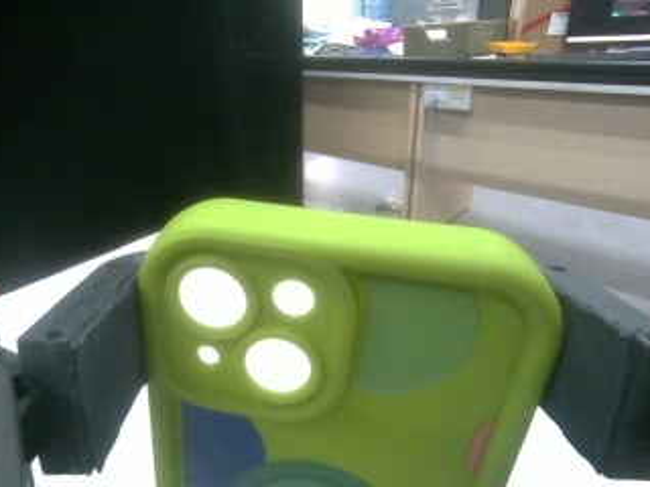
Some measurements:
**How far does the surface at column 496, row 201 sit from the case at pixel column 344, row 374 in m?**
2.41

**Give me the range from the camera to the surface at column 496, row 201. (Unit: m)**
2.32

**What distance separates the surface at column 632, row 151 from the surface at column 370, row 132 in m?**
0.86

**Tell me how far into the scene the case at pixel column 344, row 374 sits, measured from the camera. (Unit: m)**
0.08

**Relative to the surface at column 460, row 65, how far back does the surface at column 632, row 151 sit in m?**
0.32

